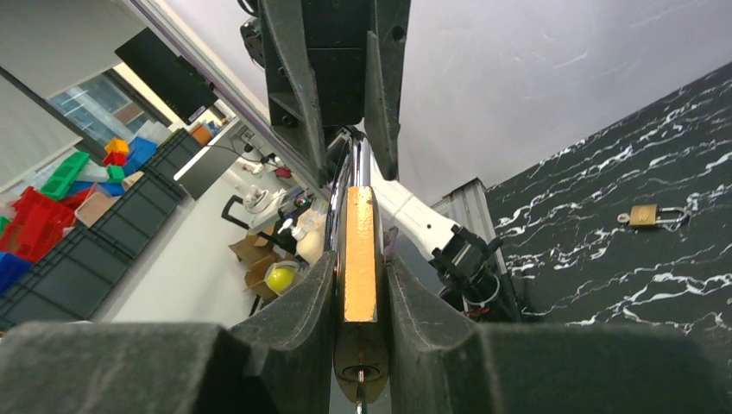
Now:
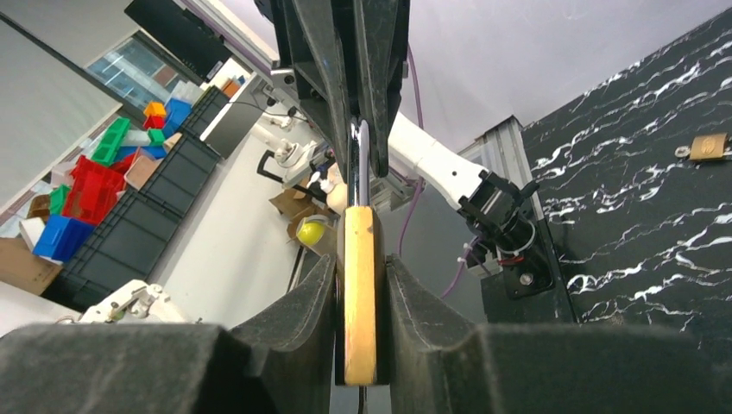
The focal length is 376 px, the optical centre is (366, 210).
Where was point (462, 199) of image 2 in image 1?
[435, 251]
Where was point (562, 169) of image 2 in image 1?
[522, 228]
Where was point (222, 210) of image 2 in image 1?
[177, 253]
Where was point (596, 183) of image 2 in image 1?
[553, 242]
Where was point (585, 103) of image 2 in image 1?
[541, 171]
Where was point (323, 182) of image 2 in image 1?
[294, 229]
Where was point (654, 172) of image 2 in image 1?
[601, 235]
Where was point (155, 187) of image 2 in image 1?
[108, 225]
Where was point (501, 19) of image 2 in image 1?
[470, 93]
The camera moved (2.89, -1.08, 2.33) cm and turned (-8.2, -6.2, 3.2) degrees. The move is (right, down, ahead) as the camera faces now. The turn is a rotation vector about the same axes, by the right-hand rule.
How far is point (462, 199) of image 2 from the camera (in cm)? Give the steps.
Match in image 1: (435, 251)
Lens distortion: small
With the camera's turn undone = (435, 251) rotated by (8.2, 6.2, -3.2) degrees = (478, 192)
Disparity in x = 478 - 462 = 16 px
Pixels from centre = 478 - 366 = 112 px
Depth = (focal length × move right - pixels from centre × move ahead) / disparity = (376 × 2.89 - 112 × 2.33) / 16 = (1086.64 - 260.96) / 16 = 825.68 / 16 = 51.6 cm
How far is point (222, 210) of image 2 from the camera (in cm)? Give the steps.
Match in image 1: (177, 253)
Lens distortion: small
With the camera's turn undone = (177, 253) rotated by (8.2, 6.2, -3.2) degrees = (228, 207)
Disparity in x = 228 - 222 = 6 px, too small to triangulate
Estimated depth ≈ 251.7 cm
